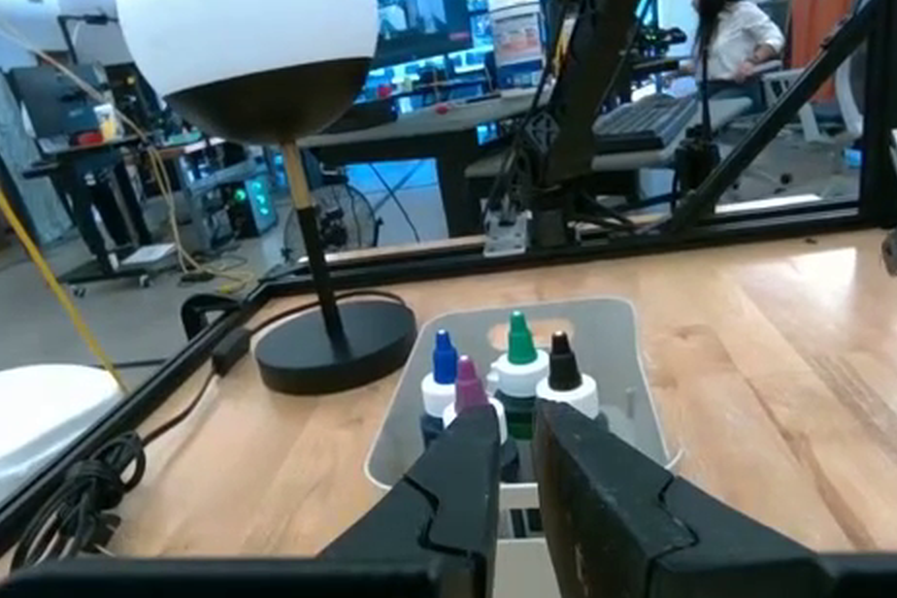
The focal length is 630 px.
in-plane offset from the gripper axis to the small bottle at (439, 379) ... Left 0.6 in, down 3.2 in
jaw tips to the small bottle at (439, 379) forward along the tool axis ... 7.0 in
